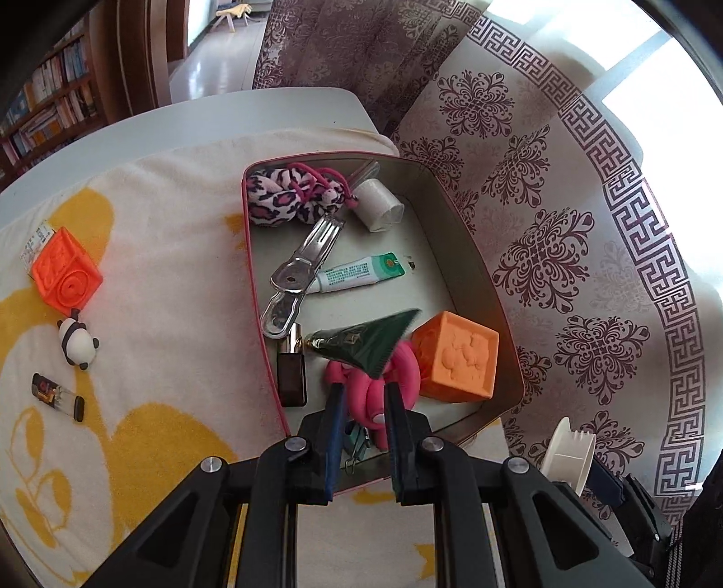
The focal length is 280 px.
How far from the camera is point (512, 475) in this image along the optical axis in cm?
6.1

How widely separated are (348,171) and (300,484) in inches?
9.51

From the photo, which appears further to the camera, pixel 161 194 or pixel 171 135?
pixel 171 135

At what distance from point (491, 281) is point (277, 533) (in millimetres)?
222

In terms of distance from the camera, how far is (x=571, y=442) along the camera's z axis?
0.110m

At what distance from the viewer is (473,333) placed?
0.198 metres

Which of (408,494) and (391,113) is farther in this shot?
(391,113)

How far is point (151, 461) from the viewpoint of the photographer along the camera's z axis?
0.144 m

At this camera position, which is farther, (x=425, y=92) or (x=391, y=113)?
(x=391, y=113)

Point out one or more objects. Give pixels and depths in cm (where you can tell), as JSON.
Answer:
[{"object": "dark green tube", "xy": [371, 342]}, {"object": "orange-red cube", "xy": [68, 276]}, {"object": "pink-rimmed tin container", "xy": [470, 253], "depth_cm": 22.7}, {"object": "dark bottle", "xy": [292, 371], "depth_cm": 18.4}, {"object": "orange cube", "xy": [457, 358], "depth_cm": 18.6}, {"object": "patterned curtain", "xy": [565, 253], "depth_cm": 20.7}]

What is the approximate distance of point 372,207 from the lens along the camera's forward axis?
23.1cm

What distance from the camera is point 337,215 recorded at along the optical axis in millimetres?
254

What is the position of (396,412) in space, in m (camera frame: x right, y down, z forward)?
(0.011, 0.035, 0.097)

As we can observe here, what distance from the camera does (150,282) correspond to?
185 mm

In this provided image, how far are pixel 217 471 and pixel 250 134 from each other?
348 mm

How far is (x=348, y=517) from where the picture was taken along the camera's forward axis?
6.98 inches

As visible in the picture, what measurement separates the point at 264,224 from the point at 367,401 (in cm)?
16.1

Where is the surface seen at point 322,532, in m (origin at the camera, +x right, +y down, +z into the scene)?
(-0.034, 0.166, 0.167)
